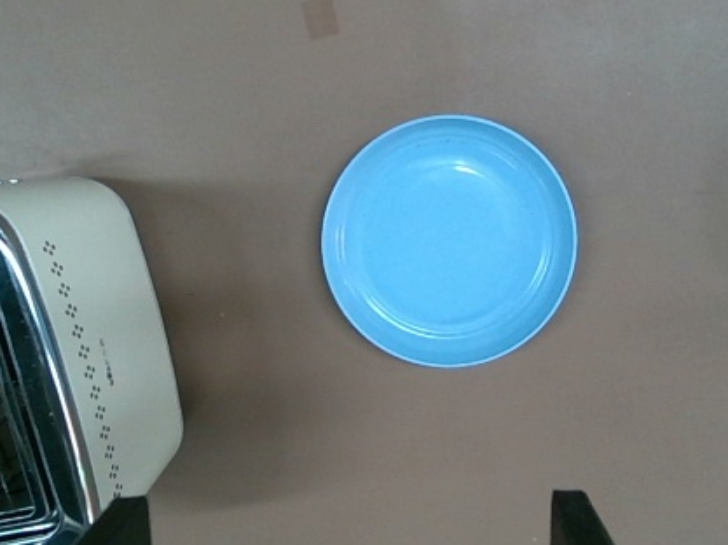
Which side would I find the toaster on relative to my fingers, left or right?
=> Left
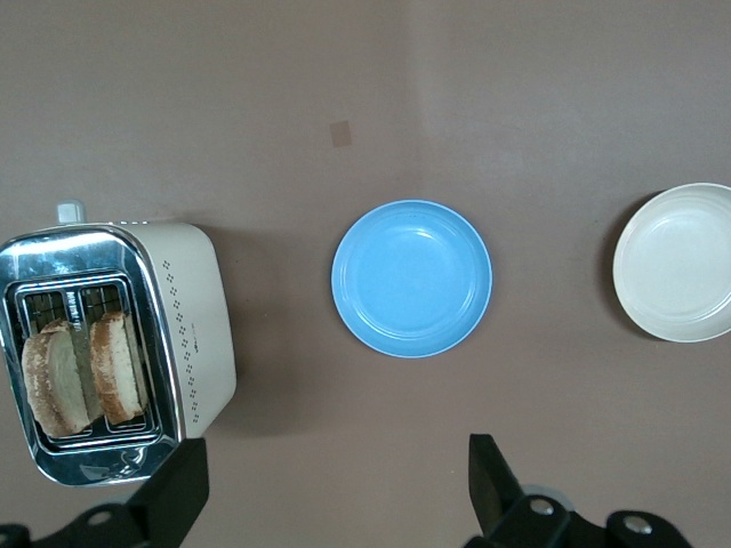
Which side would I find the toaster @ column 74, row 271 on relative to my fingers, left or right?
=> Left
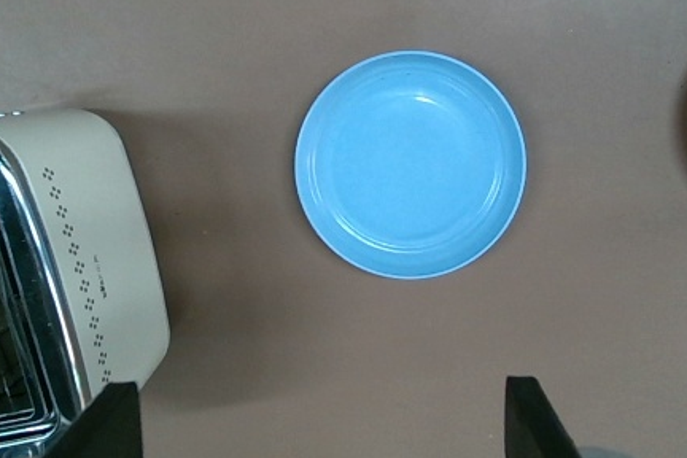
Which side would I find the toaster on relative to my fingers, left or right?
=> Left
